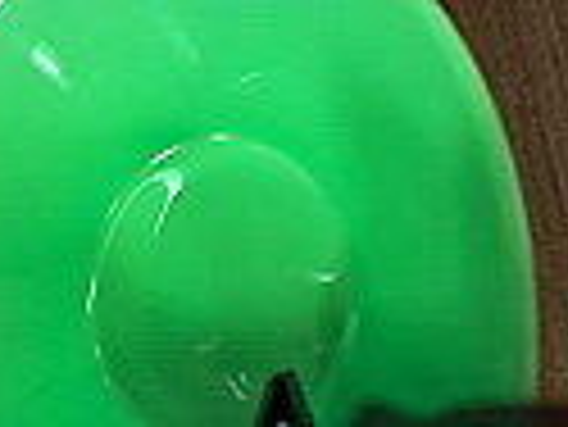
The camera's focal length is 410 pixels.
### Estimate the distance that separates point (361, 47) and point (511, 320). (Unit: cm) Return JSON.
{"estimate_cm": 6.6}

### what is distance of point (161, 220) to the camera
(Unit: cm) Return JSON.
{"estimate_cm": 19.3}

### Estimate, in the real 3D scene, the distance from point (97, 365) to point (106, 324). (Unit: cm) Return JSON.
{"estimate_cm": 1.9}

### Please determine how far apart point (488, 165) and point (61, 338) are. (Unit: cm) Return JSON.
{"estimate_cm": 19.1}

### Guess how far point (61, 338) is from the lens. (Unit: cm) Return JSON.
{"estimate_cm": 18.7}

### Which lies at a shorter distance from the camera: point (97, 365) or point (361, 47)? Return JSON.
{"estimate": "point (361, 47)"}

